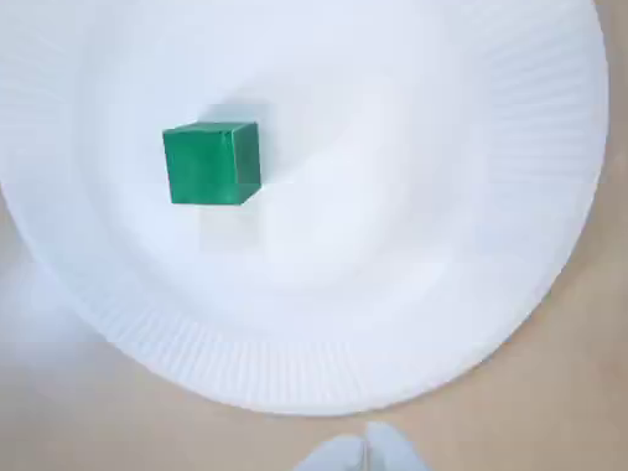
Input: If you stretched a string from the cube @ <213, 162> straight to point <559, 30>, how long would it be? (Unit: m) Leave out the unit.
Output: 0.094
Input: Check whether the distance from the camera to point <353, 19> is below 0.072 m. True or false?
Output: False.
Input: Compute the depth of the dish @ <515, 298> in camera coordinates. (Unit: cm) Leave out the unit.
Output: 14.0
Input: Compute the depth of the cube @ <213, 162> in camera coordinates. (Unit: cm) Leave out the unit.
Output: 12.0
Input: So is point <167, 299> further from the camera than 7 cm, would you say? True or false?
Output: True.
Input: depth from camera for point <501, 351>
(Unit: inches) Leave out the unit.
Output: 6.1
